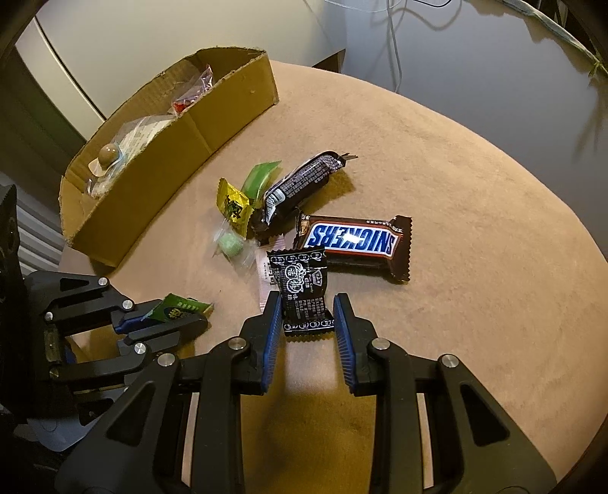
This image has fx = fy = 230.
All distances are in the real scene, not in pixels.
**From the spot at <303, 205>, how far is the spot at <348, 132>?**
about 3.6 inches

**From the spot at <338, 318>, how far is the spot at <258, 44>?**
about 19.7 inches

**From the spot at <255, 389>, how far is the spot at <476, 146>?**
about 10.0 inches

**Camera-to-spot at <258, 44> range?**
about 13.3 inches

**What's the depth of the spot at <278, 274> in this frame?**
about 4.5 inches

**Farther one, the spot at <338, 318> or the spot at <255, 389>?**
the spot at <338, 318>

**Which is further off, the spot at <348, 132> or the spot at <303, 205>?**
the spot at <348, 132>

